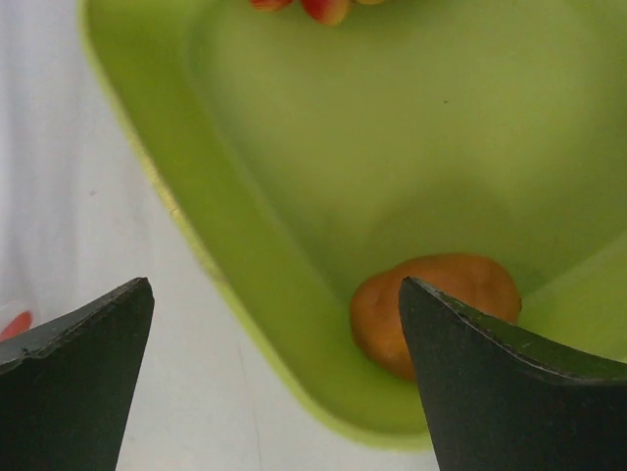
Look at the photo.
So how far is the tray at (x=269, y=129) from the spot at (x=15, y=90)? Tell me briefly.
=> Around 11.0 inches.
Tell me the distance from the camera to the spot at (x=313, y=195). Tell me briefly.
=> Around 11.6 inches.
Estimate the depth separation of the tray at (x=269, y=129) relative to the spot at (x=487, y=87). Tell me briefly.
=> About 1.6 inches.
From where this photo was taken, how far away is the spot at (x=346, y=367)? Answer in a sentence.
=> The camera is 9.4 inches from the spot at (x=346, y=367).
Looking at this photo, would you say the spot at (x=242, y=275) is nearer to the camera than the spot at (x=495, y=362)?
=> No.
